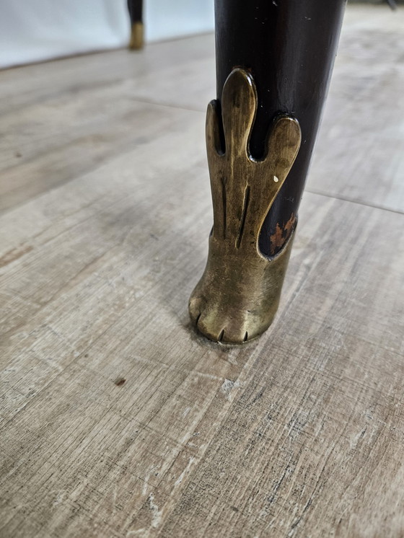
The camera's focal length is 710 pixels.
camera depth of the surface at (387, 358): 31 centimeters
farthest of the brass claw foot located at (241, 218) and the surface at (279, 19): the brass claw foot located at (241, 218)
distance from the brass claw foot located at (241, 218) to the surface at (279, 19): 8 centimeters
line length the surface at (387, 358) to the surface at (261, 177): 10 centimeters
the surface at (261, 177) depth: 27 centimeters
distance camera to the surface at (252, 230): 28 centimeters
